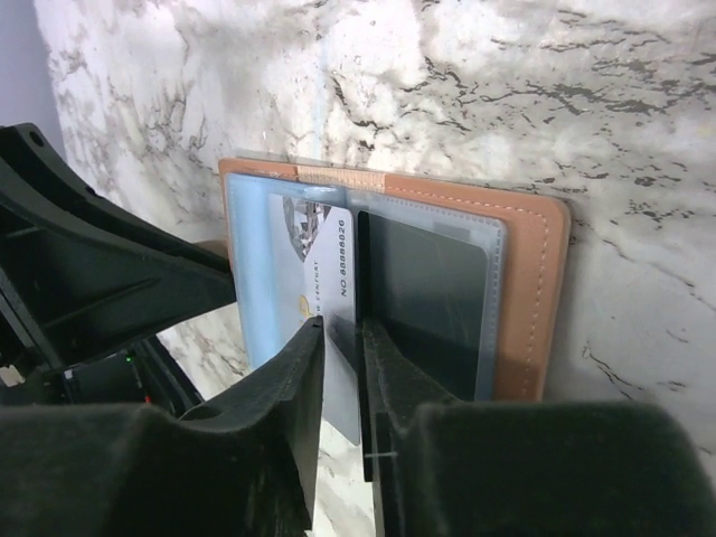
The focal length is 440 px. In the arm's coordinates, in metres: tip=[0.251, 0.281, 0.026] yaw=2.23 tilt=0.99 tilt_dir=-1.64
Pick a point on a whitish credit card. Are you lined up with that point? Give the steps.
Whitish credit card: at (311, 234)
Where the gripper would land, going straight down: (351, 326)
Offset right in the image ≈ -0.022 m
Offset up in the image ≈ 0.029 m
Image right, in the arm's axes = (cos(yaw), sin(yaw)) = (cos(2.23), sin(2.23)) = (-0.612, 0.790)
Image up, in the arm's axes = (-sin(yaw), cos(yaw)) = (-0.790, -0.612)
Move = offset right × image right + offset up × image up = -0.022 × (-0.612, 0.790) + 0.029 × (-0.790, -0.612) = (-0.009, -0.035) m
Goal = tip + move = (0.251, 0.281) + (-0.009, -0.035) = (0.242, 0.246) m
Length of the move = √((-0.009)² + (-0.035)²) = 0.036 m
Lined up (within 0.02 m)? 0.036 ≥ 0.02, so no
